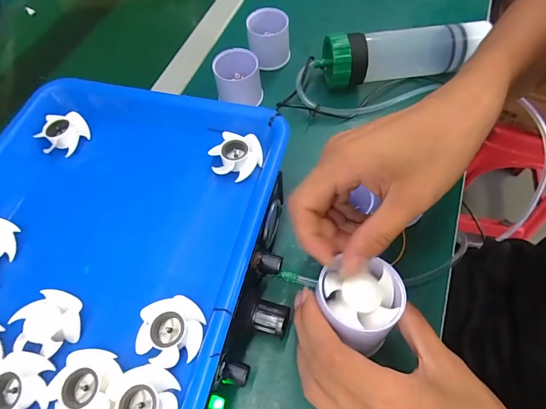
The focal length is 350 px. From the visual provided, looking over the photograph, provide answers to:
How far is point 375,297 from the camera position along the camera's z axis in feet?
0.686

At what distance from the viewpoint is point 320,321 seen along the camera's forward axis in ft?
0.651

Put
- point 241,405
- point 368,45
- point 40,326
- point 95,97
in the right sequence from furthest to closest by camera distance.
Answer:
point 368,45
point 95,97
point 241,405
point 40,326

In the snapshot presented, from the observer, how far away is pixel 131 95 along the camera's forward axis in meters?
0.331

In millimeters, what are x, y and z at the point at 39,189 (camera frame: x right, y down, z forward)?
(-208, -13, 310)

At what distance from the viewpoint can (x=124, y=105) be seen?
0.331 m

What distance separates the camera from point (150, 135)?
0.325 m

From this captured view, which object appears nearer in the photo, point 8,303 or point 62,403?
point 62,403

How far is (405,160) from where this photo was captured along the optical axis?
0.189 metres

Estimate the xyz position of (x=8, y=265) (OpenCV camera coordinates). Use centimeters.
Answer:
(-20.8, 4.8, 27.4)

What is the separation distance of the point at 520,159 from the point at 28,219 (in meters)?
0.873

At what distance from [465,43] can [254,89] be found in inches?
10.08

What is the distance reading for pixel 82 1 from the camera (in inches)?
30.78

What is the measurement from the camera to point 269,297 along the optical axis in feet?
1.074

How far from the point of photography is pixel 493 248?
1.429 ft

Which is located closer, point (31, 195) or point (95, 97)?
point (31, 195)

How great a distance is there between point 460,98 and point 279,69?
0.968 ft

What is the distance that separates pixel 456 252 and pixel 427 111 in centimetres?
17.8

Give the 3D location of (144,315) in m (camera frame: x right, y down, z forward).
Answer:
(-0.086, 0.075, 0.234)

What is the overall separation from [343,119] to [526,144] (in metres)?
0.544

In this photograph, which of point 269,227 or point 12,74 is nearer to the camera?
point 269,227

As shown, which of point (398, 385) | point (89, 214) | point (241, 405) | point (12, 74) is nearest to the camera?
point (398, 385)

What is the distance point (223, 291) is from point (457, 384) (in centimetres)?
15.5
